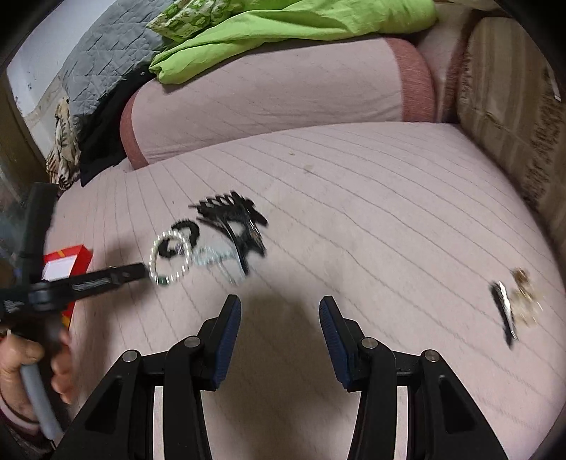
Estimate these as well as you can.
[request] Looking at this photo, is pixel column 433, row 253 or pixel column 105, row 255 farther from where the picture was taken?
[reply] pixel column 105, row 255
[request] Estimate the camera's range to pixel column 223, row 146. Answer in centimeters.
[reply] about 38.7 cm
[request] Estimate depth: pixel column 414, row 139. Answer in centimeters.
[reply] about 29.2 cm
